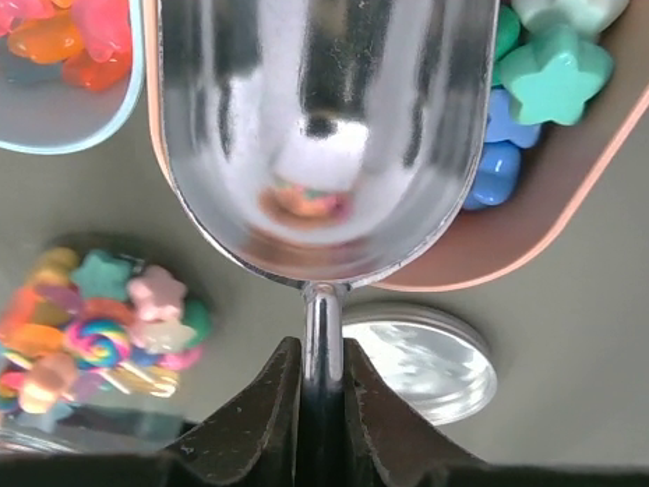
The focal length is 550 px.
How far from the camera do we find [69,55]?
14.5 cm

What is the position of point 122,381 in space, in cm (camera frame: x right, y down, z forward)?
(-8.6, 5.9, 23.1)

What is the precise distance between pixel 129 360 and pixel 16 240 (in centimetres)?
7.4

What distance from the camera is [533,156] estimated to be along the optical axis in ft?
0.496

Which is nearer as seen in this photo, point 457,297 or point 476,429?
point 457,297

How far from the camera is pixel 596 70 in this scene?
4.87 inches

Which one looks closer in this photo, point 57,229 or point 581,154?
point 581,154

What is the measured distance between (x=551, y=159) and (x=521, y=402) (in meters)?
0.167

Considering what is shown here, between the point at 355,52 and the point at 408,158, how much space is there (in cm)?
2.3

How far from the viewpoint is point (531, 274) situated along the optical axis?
0.676 feet

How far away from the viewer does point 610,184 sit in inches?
6.80

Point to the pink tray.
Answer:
(589, 172)

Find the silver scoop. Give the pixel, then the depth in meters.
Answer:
(316,117), 0.109 meters

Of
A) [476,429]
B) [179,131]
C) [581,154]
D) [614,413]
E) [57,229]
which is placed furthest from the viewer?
[476,429]

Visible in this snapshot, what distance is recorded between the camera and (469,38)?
102 millimetres

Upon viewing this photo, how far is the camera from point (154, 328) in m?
0.224

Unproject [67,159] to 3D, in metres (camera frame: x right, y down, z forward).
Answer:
(-0.093, -0.030, 0.201)

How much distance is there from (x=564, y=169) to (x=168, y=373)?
192 mm

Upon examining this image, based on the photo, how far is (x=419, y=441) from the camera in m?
0.079
